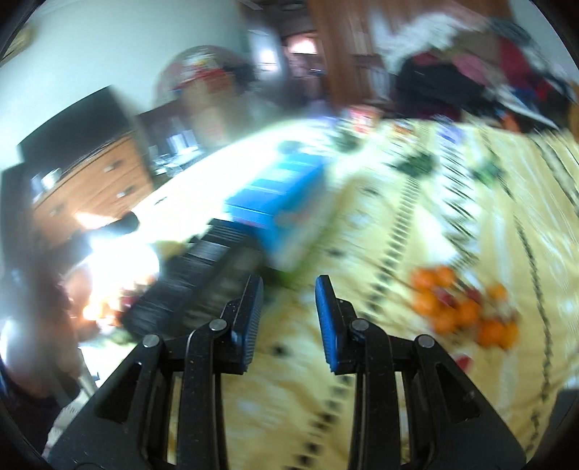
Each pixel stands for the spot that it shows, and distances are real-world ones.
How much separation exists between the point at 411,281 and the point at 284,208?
222 mm

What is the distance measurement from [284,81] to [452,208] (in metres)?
2.662

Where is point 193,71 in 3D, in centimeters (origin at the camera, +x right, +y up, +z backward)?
(-73.1, 127.2, -133.5)

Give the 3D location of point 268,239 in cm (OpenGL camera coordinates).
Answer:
(-2.0, -1.2, -26.8)

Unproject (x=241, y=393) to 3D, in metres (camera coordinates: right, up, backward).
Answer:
(-0.052, -0.196, -0.210)

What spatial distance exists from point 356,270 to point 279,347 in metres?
0.164

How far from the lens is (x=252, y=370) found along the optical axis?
23.6 centimetres

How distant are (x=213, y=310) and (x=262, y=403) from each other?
129 mm

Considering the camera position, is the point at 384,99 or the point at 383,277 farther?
the point at 384,99

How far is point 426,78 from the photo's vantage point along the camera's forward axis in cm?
90.8

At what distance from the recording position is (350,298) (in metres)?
0.294

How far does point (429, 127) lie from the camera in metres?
0.816

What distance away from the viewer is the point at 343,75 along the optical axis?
1.588m

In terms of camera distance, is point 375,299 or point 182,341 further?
point 375,299

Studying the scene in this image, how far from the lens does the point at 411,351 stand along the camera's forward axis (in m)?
0.064

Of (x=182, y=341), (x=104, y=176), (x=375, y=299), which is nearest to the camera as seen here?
(x=182, y=341)

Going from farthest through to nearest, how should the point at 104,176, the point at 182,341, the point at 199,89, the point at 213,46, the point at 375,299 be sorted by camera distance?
the point at 213,46 > the point at 199,89 > the point at 104,176 > the point at 375,299 > the point at 182,341

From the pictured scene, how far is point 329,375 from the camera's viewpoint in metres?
0.214

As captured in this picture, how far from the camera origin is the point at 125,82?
109.8 centimetres

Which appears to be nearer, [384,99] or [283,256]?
[283,256]

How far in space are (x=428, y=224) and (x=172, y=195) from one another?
756mm

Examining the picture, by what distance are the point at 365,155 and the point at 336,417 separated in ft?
2.296

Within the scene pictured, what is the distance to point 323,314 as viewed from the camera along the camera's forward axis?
91 mm
